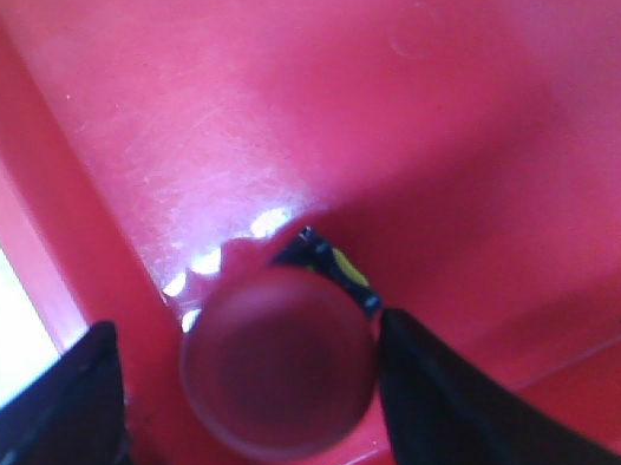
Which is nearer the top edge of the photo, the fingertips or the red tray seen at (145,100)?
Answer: The red tray seen at (145,100) is closer to the top edge than the fingertips.
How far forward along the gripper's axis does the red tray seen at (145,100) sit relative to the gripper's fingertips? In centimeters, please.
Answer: About 9.2 centimeters, forward only.
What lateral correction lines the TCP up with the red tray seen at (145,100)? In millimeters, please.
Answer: 36 millimeters to the left.
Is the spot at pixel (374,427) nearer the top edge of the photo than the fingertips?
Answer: No.
